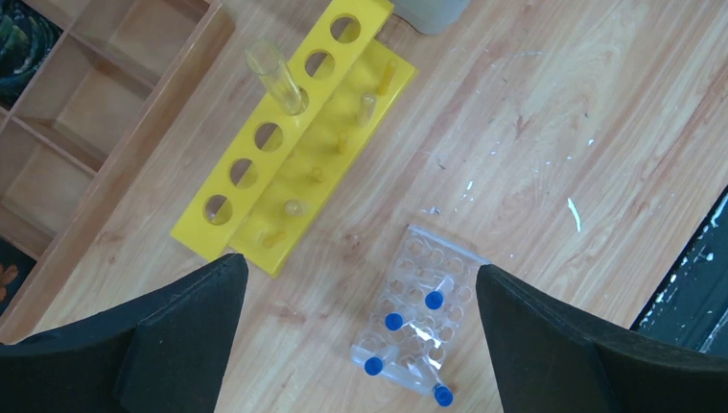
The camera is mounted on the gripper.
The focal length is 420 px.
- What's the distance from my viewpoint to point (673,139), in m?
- 0.403m, roughly.
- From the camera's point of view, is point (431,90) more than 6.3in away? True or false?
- true
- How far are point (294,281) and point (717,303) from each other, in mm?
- Looks like 415mm.
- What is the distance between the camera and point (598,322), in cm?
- About 9.1cm from the camera.
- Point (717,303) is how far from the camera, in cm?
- Point (717,303) sits about 40.4cm away.
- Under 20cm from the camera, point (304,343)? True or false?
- false
